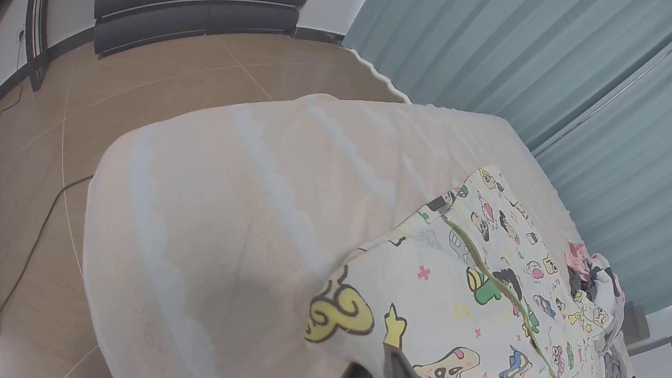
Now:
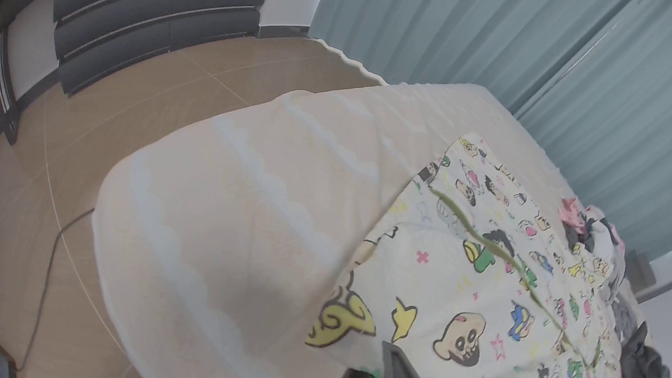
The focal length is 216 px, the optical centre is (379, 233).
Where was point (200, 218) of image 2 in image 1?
[193, 211]
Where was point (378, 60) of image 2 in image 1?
[406, 80]
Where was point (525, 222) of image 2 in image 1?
[533, 263]
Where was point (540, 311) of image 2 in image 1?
[538, 358]
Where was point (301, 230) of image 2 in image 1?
[301, 244]
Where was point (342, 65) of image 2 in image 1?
[370, 78]
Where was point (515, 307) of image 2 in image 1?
[514, 352]
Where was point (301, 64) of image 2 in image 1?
[331, 70]
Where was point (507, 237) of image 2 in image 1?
[516, 278]
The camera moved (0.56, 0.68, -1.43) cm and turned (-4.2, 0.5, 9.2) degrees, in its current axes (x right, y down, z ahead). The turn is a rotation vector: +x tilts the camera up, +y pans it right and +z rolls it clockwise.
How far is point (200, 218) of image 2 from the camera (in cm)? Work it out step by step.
In image 1: (193, 211)
Lens distortion: too large to triangulate
Estimated depth: about 10.8 cm
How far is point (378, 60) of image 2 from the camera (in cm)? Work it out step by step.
In image 1: (406, 80)
Lens distortion: too large to triangulate
Estimated depth: about 133.1 cm
